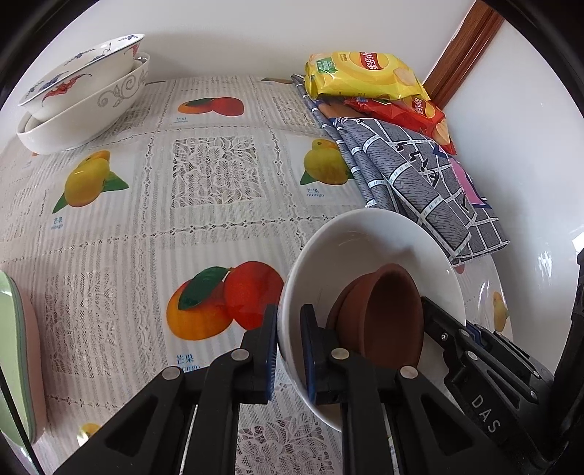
Seen from the camera, the point at column 116, row 230 lies at a depth of 13.6 centimetres.
The point at column 356, row 331 sits 8.8 centimetres from the camera.
Of the point at column 241, row 110 and the point at column 298, row 230, the one farther from the camera is the point at column 241, row 110.
In camera coordinates, the point at column 112, row 226 has a depth of 13.6 centimetres.
The distance between the lens and the point at column 291, row 205 is 18.8 centimetres.
The distance of the point at column 197, row 241 from the point at column 112, row 226 is about 7.5 centimetres.
